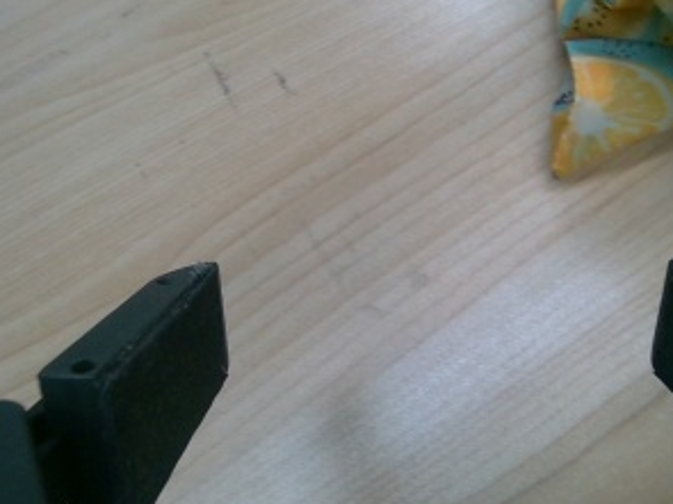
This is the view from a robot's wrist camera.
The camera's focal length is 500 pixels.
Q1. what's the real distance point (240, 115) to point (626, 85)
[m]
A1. Best guess: 0.135 m.

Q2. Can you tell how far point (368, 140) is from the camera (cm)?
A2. Looks like 17.1 cm.

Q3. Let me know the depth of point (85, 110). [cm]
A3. It's 21.5 cm away.

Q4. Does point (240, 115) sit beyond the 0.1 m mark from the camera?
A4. Yes.

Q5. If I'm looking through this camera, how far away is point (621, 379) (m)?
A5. It's about 0.117 m away.

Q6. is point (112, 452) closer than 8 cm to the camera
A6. Yes.

